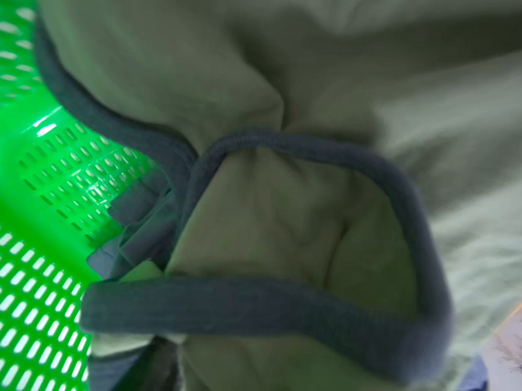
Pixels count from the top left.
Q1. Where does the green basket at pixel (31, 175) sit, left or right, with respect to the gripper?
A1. left

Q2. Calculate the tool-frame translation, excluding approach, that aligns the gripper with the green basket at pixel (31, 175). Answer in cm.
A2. left by 12.6 cm, then up by 3.8 cm

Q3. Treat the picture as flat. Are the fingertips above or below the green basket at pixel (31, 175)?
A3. below

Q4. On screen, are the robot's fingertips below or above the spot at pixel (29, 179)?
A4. below

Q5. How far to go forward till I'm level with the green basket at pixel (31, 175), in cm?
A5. ~5.8 cm

